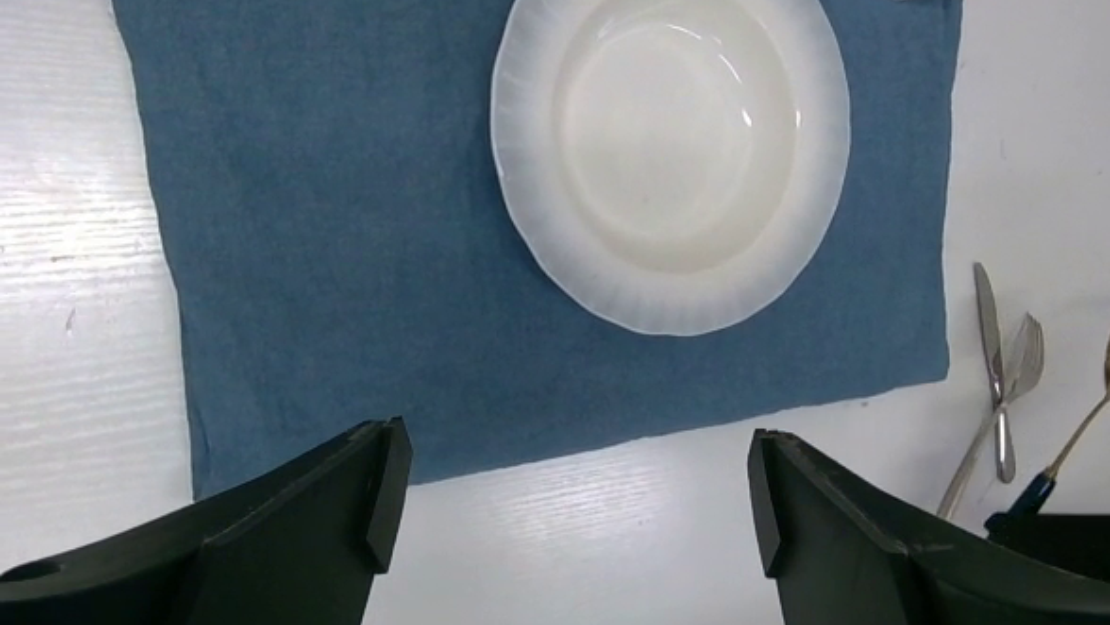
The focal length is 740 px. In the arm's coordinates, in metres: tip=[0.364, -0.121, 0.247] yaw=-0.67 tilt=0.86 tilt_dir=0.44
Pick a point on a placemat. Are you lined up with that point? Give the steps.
Placemat: at (312, 40)
Going straight down, the gripper lands at: (371, 335)
Gap right in the picture ~ -0.023 m
Gap up in the picture ~ 0.129 m
Picture right, in the arm's axes = (cos(yaw), sin(yaw)) = (cos(-0.67), sin(-0.67)) = (0.784, -0.621)
Picture up, in the arm's axes = (-sin(yaw), cos(yaw)) = (0.621, 0.784)
Move = gap right * picture right + gap up * picture up = -0.023 * (0.784, -0.621) + 0.129 * (0.621, 0.784) = (0.062, 0.115) m
New position = tip + move = (0.364, -0.121) + (0.062, 0.115) = (0.426, -0.006) m
Length of the move = sqrt(0.062**2 + 0.115**2) = 0.131 m
Lined up (within 0.02 m)? 0.131 >= 0.02, so no
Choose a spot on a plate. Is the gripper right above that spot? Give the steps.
Plate: at (672, 131)
Going straight down, the gripper lands at: (371, 335)
Gap right in the picture ~ 0.158 m
Gap up in the picture ~ 0.105 m
Picture right, in the arm's axes = (cos(yaw), sin(yaw)) = (cos(-0.67), sin(-0.67)) = (0.784, -0.621)
Picture up, in the arm's axes = (-sin(yaw), cos(yaw)) = (0.621, 0.784)
Move = gap right * picture right + gap up * picture up = 0.158 * (0.784, -0.621) + 0.105 * (0.621, 0.784) = (0.189, -0.016) m
New position = tip + move = (0.364, -0.121) + (0.189, -0.016) = (0.553, -0.137) m
Length of the move = sqrt(0.189**2 + (-0.016)**2) = 0.190 m
Lined up (within 0.02 m)? 0.190 >= 0.02, so no
